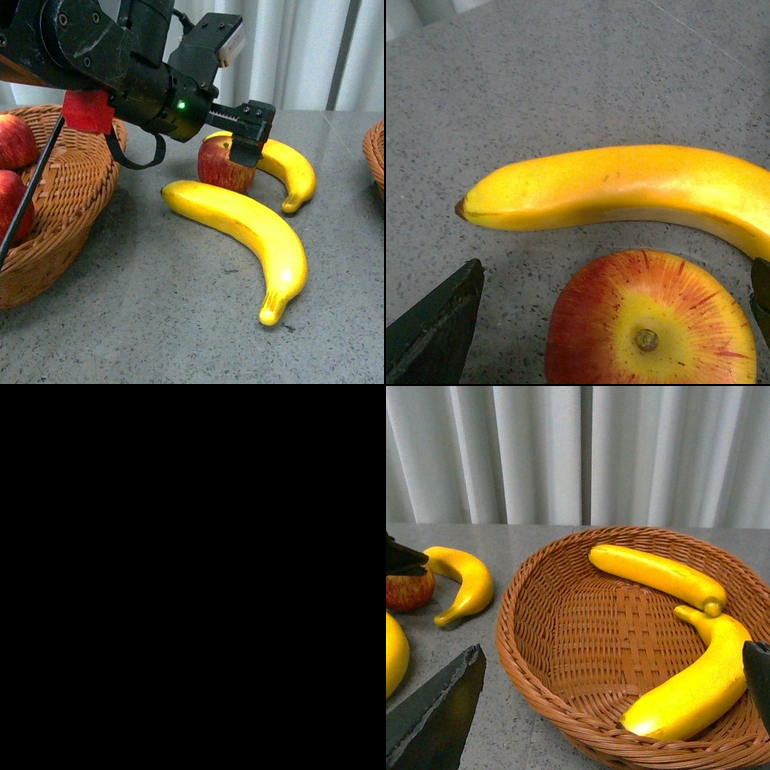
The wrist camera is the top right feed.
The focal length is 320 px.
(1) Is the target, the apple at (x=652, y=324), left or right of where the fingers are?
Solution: Looks like right.
